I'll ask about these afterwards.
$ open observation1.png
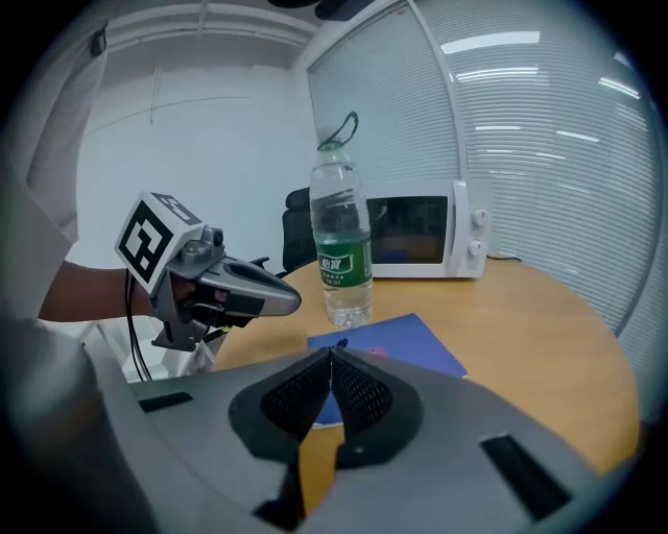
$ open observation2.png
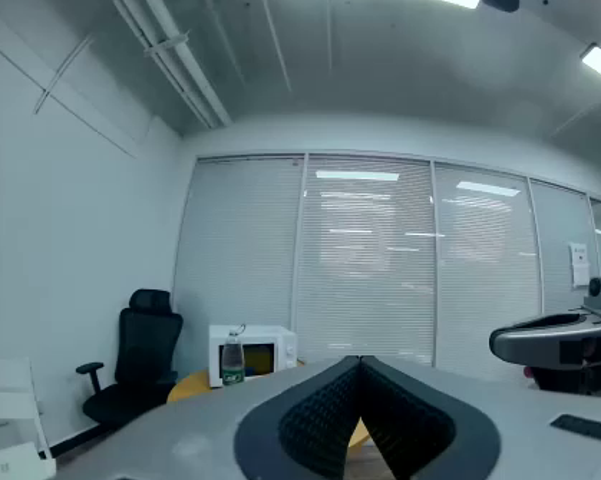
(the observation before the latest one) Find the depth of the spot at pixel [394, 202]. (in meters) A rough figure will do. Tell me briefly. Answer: Somewhere near 0.33 m.
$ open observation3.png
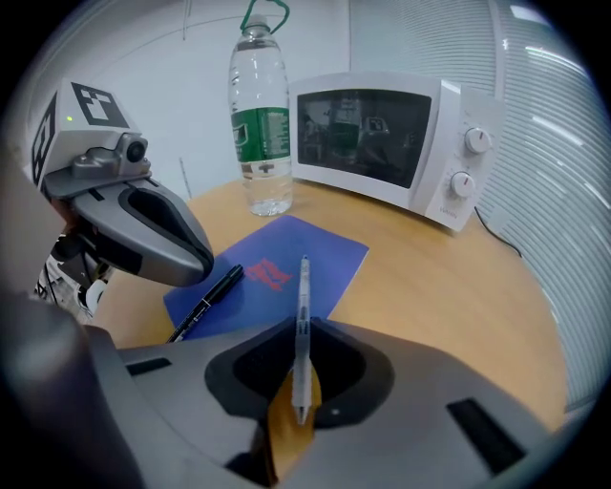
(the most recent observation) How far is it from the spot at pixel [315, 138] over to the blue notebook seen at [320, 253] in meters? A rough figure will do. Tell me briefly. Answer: They're about 0.27 m apart.
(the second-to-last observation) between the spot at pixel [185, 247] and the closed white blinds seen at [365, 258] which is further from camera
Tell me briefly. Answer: Looks like the spot at pixel [185, 247].
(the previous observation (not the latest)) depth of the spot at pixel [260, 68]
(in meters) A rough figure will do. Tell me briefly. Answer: The depth is 2.09 m.
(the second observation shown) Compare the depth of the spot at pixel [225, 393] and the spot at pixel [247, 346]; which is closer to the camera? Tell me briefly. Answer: The spot at pixel [225, 393] is nearer the lens.
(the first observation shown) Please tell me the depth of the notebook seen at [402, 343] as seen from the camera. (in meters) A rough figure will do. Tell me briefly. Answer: 0.23 m, roughly.
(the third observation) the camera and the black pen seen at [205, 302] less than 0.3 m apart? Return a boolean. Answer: true
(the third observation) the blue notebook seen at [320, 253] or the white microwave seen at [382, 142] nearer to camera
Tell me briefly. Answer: Pretty sure it's the blue notebook.
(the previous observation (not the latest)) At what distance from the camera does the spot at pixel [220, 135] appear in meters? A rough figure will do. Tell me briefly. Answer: Somewhere near 2.05 m.
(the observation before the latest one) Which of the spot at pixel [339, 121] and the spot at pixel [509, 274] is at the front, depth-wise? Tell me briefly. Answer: The spot at pixel [509, 274] sits closer.
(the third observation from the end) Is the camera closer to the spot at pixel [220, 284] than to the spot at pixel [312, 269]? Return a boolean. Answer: true
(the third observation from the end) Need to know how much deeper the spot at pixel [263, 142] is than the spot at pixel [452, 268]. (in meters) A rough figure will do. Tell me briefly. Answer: 0.72 m behind.
